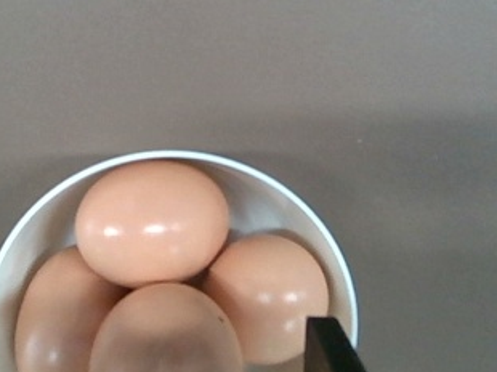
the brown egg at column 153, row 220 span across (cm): 5.0
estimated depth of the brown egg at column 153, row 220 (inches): 7.4
